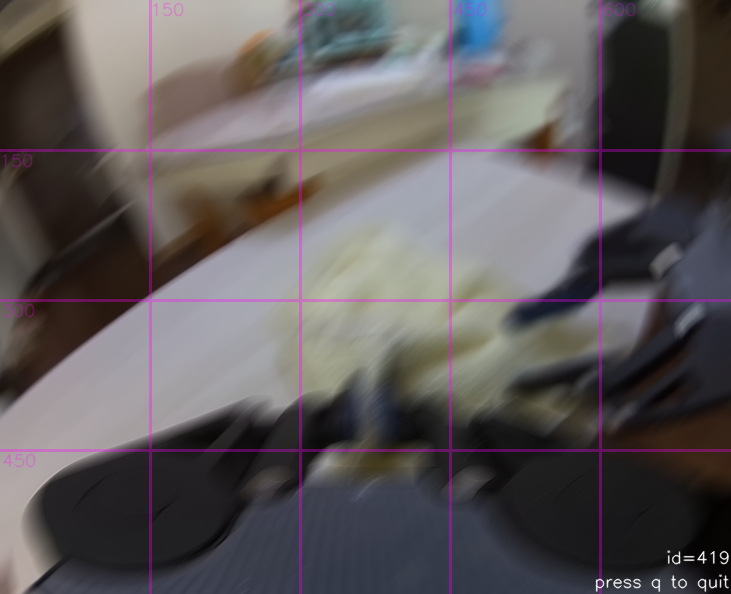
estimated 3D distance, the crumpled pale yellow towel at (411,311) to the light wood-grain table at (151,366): 22.3 cm
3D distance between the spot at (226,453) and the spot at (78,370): 33.3 cm
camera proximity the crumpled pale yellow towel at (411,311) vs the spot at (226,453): the spot at (226,453)
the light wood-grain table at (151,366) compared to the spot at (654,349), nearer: the spot at (654,349)
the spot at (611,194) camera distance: 33.3 cm
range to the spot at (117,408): 22.0 cm
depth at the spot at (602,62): 66.4 cm
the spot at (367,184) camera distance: 42.8 cm
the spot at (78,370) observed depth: 26.0 cm
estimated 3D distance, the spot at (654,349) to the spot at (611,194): 32.7 cm
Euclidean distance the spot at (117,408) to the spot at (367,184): 38.1 cm
